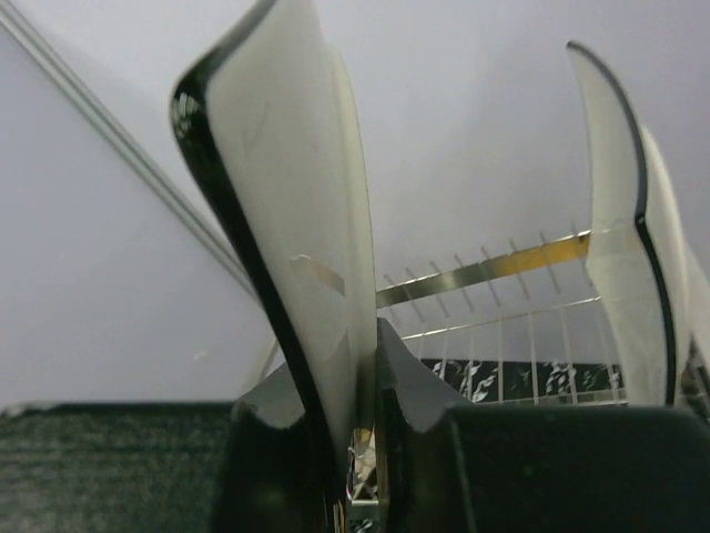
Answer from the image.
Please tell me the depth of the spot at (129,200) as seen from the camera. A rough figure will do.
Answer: 80 centimetres
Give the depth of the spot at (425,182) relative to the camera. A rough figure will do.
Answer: 59 centimetres
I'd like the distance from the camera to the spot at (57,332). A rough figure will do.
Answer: 70 centimetres
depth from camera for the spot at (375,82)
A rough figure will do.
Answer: 51 centimetres
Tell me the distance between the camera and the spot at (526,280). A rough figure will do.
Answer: 64 centimetres
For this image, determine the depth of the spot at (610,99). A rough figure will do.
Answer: 22 centimetres
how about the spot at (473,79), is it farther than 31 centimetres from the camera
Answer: yes
